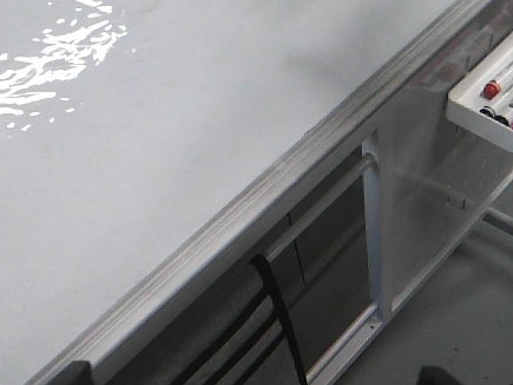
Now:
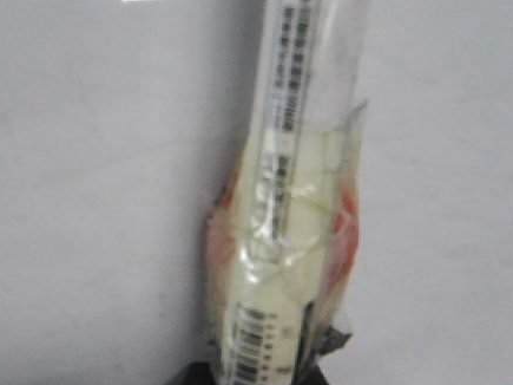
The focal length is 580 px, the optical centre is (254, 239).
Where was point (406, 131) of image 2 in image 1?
out of view
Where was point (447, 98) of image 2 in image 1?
out of view
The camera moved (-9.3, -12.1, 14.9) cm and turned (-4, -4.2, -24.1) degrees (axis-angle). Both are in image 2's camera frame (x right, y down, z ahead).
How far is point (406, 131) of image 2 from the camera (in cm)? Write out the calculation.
In image 1: out of view, so can't triangulate
Depth by eye ≈ 12.6 cm
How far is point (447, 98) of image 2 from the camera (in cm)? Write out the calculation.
In image 1: out of view, so can't triangulate
Depth by eye ≈ 12.7 cm
